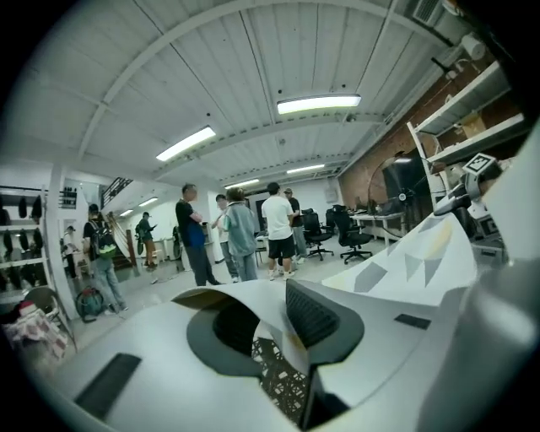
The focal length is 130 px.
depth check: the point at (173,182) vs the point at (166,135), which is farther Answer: point at (173,182)
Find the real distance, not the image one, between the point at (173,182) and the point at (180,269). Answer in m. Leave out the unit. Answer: 2.8
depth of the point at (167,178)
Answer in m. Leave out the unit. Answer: 3.3
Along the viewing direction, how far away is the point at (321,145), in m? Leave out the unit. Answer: 3.2
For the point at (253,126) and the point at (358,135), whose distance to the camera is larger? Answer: point at (358,135)
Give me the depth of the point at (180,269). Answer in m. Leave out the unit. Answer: 3.2
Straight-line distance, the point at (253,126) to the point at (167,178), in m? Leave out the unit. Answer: 3.2
